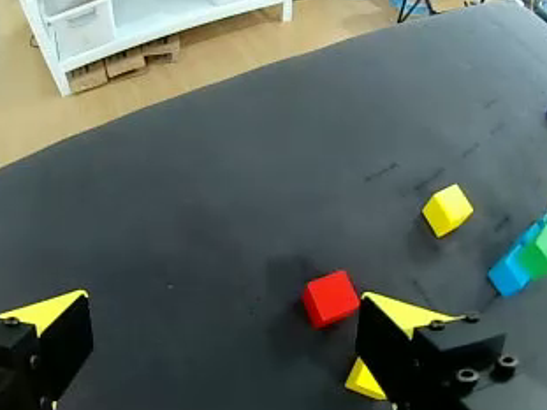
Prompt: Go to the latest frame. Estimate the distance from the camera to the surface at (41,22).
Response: The depth is 1047 mm.

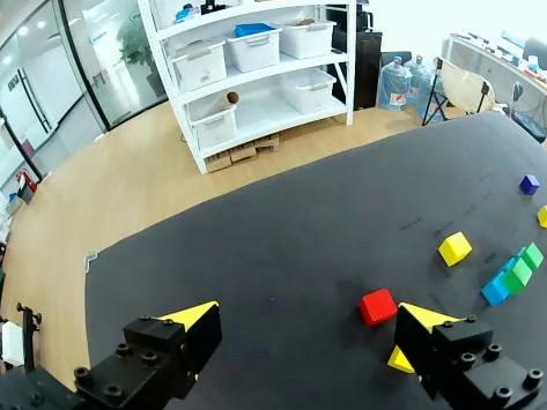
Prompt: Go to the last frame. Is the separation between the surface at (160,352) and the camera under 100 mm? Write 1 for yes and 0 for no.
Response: 1

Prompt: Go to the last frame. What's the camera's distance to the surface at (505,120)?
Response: The depth is 458 mm.

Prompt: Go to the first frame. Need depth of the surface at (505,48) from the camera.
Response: Approximately 491 mm.

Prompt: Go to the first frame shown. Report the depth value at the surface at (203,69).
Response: I'd say 1485 mm.

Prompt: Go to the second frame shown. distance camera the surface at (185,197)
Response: Depth: 1511 mm.

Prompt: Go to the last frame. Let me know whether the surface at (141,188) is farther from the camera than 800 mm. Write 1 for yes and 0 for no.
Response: 1

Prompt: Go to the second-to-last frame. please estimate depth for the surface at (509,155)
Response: Looks like 372 mm.

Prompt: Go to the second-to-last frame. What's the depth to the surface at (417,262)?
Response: It's roughly 303 mm from the lens.

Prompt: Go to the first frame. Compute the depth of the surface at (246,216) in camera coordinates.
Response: I'd estimate 316 mm.

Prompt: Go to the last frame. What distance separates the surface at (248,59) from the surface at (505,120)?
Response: It's about 1249 mm.

